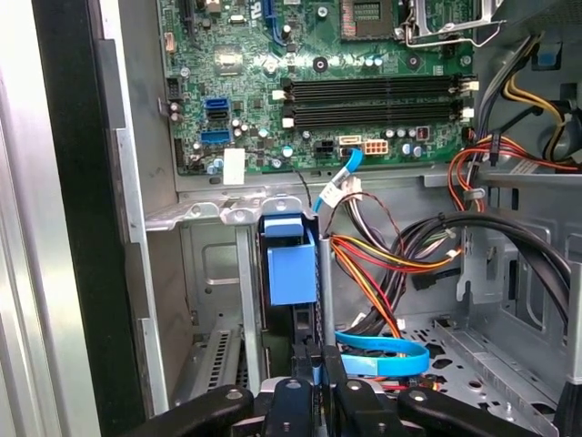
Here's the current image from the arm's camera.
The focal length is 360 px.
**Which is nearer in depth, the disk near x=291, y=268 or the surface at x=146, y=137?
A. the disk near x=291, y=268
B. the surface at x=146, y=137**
A

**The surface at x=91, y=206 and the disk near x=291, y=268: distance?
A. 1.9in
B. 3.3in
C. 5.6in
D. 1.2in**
B

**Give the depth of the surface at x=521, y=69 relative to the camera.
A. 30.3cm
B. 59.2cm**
A

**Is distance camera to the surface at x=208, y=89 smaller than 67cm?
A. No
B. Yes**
B

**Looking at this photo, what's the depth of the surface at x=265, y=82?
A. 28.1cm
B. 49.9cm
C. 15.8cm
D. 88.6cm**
A

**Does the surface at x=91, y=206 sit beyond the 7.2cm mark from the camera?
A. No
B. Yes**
B

